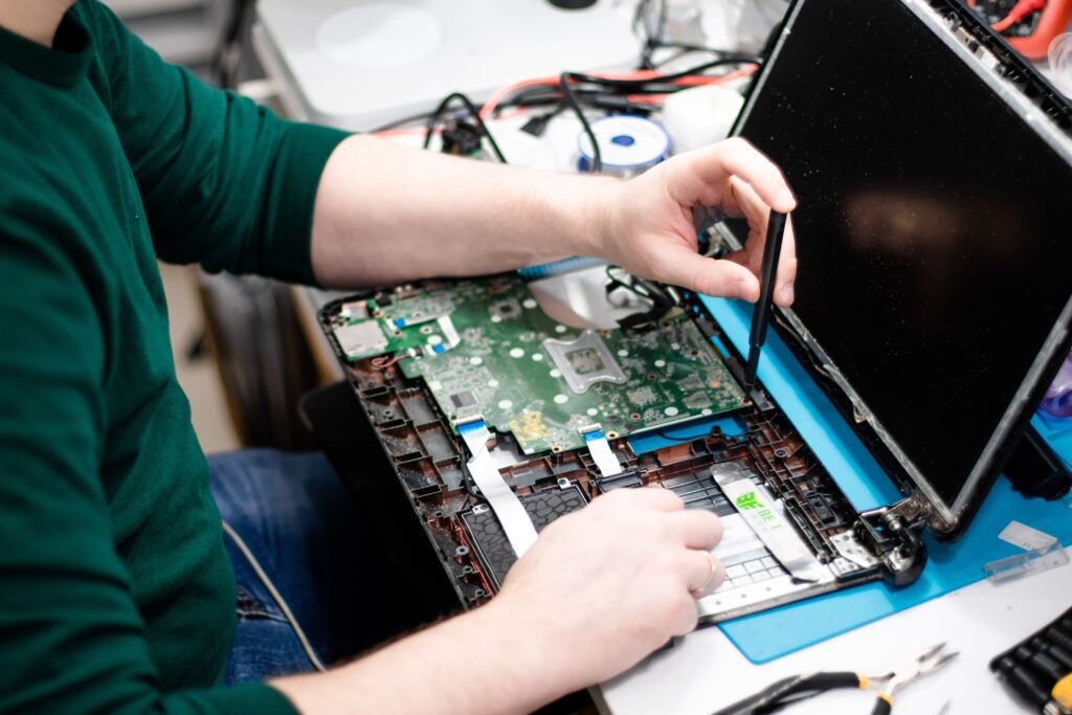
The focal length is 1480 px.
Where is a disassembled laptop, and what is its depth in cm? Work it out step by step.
Position in the image: (588, 429)
Opposite edges: (322, 317), (923, 553)
Size in the image = sqrt((923 - 322)**2 + (553 - 317)**2) = 646 px
Real size ~ 40.5 cm
Depth = focal length * real size / size in the image = 1480 * 40.5 / 646 = 92.8 cm
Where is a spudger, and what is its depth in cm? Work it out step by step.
Position in the image: (763, 295)
Opposite edges: (749, 389), (778, 211)
Size in the image = sqrt((778 - 749)**2 + (389 - 211)**2) = 180 px
Real size ~ 11.3 cm
Depth = focal length * real size / size in the image = 1480 * 11.3 / 180 = 92.9 cm
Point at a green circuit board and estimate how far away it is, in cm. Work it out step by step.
Position in the image: (539, 363)
Opposite edges: (333, 325), (742, 399)
Size in the image = sqrt((742 - 333)**2 + (399 - 325)**2) = 416 px
Real size ~ 27.2 cm
Depth = focal length * real size / size in the image = 1480 * 27.2 / 416 = 96.8 cm
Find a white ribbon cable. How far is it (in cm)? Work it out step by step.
Position in the image: (497, 489)
Opposite edges: (465, 423), (528, 550)
Size in the image = sqrt((528 - 465)**2 + (550 - 423)**2) = 142 px
Real size ~ 8.5 cm
Depth = focal length * real size / size in the image = 1480 * 8.5 / 142 = 88.6 cm
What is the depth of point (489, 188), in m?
1.04
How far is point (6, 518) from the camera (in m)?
0.69
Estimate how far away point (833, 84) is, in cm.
93.6
